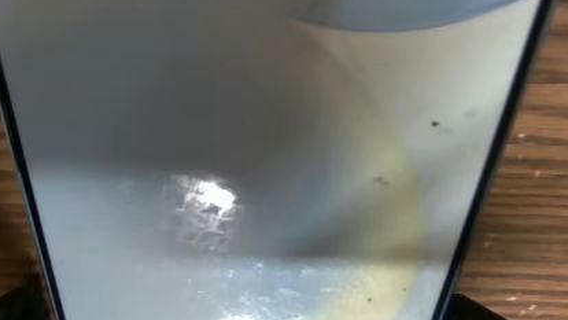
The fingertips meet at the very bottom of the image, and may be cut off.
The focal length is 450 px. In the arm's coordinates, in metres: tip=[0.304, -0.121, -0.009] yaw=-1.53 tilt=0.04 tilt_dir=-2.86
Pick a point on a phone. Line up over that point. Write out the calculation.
Phone: at (261, 58)
Where the gripper would land: (238, 311)
Offset right in the picture ≈ 0.003 m
Offset up in the picture ≈ 0.056 m
Picture right, in the arm's axes = (cos(yaw), sin(yaw)) = (cos(-1.53), sin(-1.53)) = (0.041, -0.999)
Picture up, in the arm's axes = (-sin(yaw), cos(yaw)) = (0.999, 0.041)
Move = offset right × picture right + offset up × picture up = 0.003 × (0.041, -0.999) + 0.056 × (0.999, 0.041) = (0.056, -0.001) m
New position = tip + move = (0.304, -0.121) + (0.056, -0.001) = (0.360, -0.122) m
Distance to move = √(0.056² + (-0.001)²) = 0.056 m
Lined up to begin with (within 0.02 m)? 0.056 ≥ 0.02, so no
